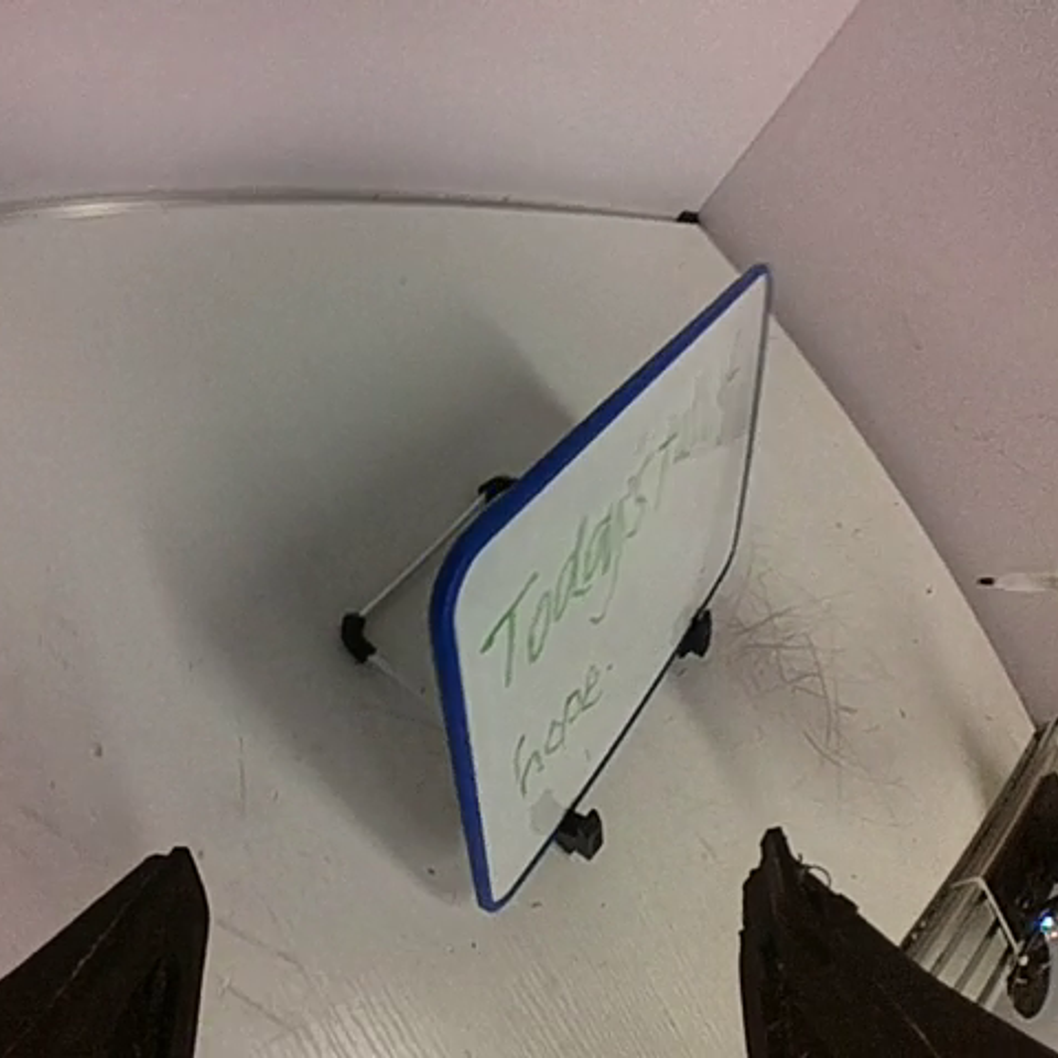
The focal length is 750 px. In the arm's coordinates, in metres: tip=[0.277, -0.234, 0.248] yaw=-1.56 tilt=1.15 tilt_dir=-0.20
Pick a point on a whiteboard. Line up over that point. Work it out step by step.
Whiteboard: at (571, 589)
Where the gripper would land: (236, 958)
Gap right in the image: about 0.078 m
Gap up in the image: about 0.121 m
Image right, in the arm's axes = (cos(yaw), sin(yaw)) = (cos(-1.56), sin(-1.56)) = (0.011, -1.000)
Image up, in the arm's axes = (-sin(yaw), cos(yaw)) = (1.000, 0.011)
Move = gap right * image right + gap up * image up = 0.078 * (0.011, -1.000) + 0.121 * (1.000, 0.011) = (0.122, -0.077) m
New position = tip + move = (0.277, -0.234) + (0.122, -0.077) = (0.399, -0.311) m
Length of the move = sqrt(0.122^2 + (-0.077)^2) = 0.144 m
Lined up to begin with (within 0.02 m)? 0.144 >= 0.02, so no
